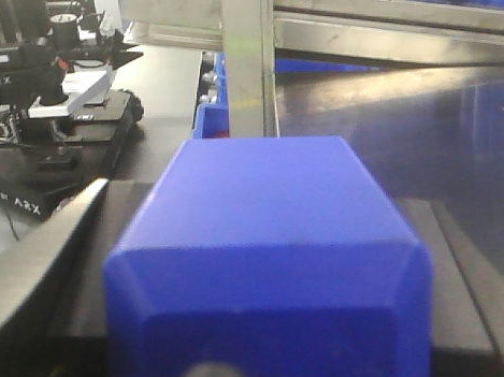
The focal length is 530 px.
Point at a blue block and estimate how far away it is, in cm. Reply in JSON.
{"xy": [265, 260], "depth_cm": 6.9}
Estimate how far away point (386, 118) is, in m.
0.572
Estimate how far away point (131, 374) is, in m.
0.068
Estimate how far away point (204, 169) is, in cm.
10.1
